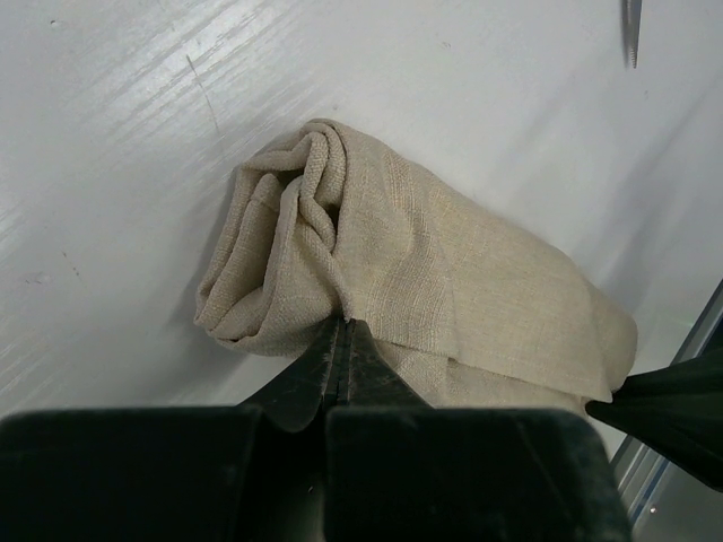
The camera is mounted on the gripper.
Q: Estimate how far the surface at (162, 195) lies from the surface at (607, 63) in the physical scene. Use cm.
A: ~25.3 cm
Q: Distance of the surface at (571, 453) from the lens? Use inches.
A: 1.2 in.
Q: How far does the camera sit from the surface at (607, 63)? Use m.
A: Estimated at 0.252 m.
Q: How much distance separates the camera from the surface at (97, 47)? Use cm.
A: Around 11.9 cm.
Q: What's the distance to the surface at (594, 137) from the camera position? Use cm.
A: 26.0 cm.
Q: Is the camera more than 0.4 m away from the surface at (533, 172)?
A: nope
